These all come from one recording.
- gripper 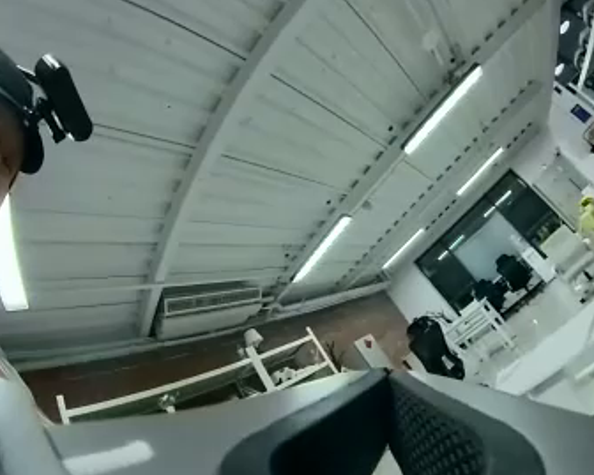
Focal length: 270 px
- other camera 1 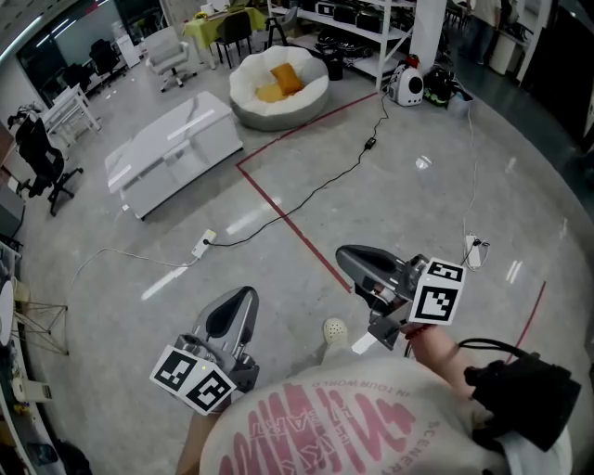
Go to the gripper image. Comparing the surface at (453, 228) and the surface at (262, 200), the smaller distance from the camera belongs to the surface at (262, 200).
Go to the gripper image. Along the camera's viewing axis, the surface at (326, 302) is 16 feet out.
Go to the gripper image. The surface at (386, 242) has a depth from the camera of 16 feet.
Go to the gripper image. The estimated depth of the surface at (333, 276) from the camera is 17 feet.
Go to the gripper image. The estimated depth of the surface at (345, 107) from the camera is 7 feet.
